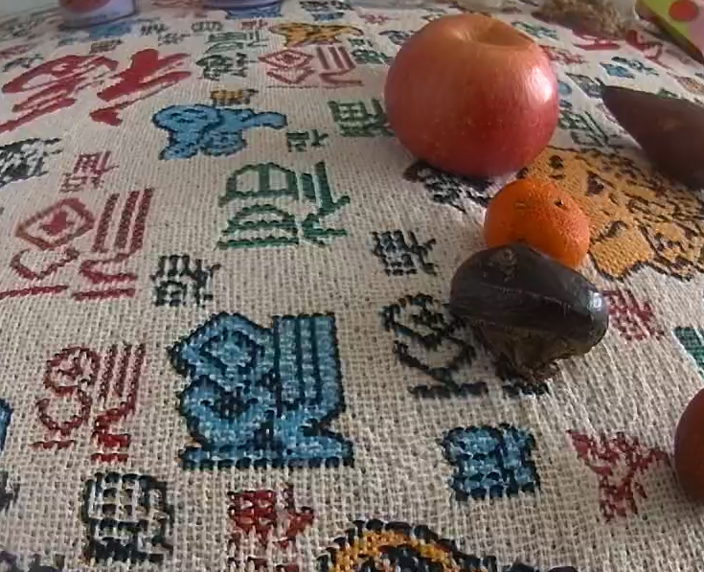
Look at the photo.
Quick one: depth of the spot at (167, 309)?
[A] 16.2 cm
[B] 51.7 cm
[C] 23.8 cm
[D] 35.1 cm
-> A
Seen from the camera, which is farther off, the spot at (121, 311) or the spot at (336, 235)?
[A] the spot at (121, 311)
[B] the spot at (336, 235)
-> B
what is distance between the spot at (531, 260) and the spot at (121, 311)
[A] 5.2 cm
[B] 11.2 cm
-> B
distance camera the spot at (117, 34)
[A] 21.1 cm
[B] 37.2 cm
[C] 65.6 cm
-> B
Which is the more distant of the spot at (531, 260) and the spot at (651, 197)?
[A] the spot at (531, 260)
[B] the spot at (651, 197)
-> B
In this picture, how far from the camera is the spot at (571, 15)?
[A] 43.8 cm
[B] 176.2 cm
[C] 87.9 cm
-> A
